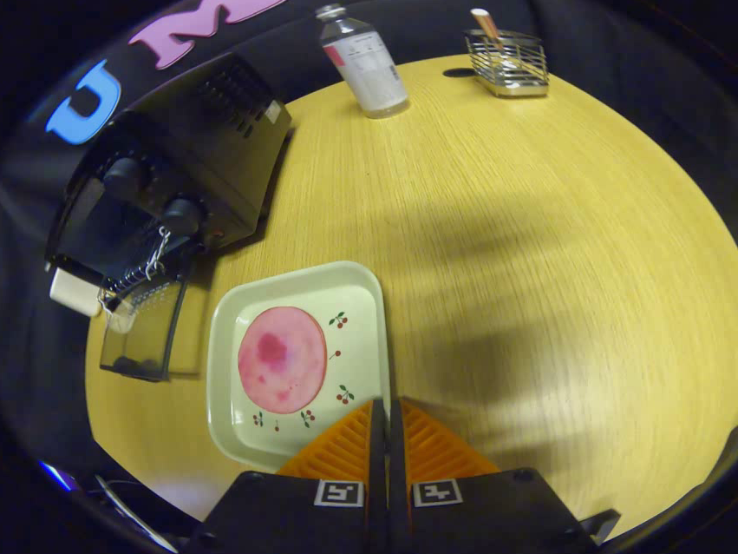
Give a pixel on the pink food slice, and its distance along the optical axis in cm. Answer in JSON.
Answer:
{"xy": [282, 359], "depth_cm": 19.4}

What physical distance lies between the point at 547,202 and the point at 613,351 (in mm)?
128

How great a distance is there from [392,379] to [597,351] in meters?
0.128

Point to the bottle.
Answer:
(364, 56)

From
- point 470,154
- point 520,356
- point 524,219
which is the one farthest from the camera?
point 470,154

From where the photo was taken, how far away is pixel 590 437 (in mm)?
97

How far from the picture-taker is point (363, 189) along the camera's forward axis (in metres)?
0.251

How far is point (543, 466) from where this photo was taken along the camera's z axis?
3.97 inches

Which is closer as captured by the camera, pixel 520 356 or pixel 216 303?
pixel 520 356

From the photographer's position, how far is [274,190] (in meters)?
0.316

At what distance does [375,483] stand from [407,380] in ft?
0.303

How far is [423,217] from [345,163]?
0.437 feet

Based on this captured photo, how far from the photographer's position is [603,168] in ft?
0.538

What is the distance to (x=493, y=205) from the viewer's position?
0.191 metres

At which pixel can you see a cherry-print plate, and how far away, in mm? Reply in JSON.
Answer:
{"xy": [350, 291], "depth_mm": 199}

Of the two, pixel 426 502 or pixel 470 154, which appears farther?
pixel 470 154

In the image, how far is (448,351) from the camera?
15.8 cm

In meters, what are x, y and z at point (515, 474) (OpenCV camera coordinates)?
(0.044, 0.069, 0.057)

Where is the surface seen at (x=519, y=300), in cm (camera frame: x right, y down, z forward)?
(9.0, 1.5, 15.4)

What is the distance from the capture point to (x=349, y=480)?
7.2cm
